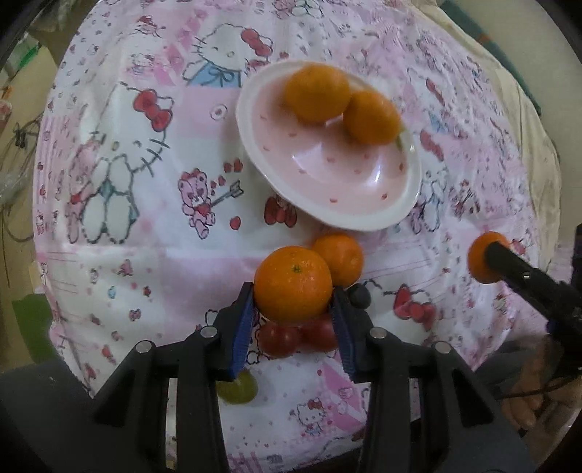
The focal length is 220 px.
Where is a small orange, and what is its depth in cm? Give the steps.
Position in the image: (340, 250)
Opposite edges: (328, 234), (355, 281)
Size in the image = sqrt((355 - 328)^2 + (281 - 234)^2) = 54 px
Physical size: about 4.2 cm
Depth = focal length * physical size / size in the image = 220 * 4.2 / 54 = 17.1 cm
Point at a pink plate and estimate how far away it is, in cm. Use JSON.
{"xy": [352, 186], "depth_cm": 20.6}
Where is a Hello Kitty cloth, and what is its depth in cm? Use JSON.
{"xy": [156, 215], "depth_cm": 13.2}
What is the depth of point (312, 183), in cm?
19.1
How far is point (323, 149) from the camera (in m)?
0.205
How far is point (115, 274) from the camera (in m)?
0.115
